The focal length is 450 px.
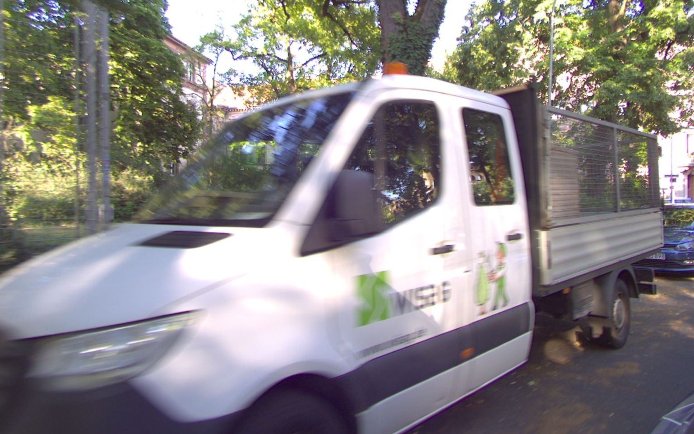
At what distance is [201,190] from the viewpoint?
2.71m

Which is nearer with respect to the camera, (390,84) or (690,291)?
(390,84)

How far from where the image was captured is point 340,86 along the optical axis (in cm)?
251

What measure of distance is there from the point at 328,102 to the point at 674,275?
31.4 feet

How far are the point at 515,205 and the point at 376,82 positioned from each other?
4.88ft

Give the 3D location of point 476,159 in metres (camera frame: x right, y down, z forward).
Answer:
(0.83, -0.36, 2.96)

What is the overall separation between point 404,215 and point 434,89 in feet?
2.77

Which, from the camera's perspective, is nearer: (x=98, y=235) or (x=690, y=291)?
(x=98, y=235)

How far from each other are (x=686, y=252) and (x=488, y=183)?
25.5 feet

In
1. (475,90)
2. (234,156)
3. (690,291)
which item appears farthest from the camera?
(690,291)

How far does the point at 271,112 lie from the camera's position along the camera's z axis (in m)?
2.70

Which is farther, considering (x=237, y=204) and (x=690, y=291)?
(x=690, y=291)

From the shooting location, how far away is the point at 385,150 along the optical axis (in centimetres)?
236

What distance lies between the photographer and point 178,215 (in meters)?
2.37

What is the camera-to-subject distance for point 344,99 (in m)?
2.35

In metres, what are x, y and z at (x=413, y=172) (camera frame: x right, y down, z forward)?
(0.41, -0.27, 2.83)

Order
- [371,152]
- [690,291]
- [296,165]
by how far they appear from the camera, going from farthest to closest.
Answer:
[690,291] > [371,152] > [296,165]

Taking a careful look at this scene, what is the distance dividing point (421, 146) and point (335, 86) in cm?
80

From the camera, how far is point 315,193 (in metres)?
2.06

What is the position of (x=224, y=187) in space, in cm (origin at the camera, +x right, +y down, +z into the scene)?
(-68, -15, 242)

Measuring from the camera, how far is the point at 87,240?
2.26 metres

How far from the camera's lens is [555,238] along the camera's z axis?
3.51 metres

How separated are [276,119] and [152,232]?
0.92 metres
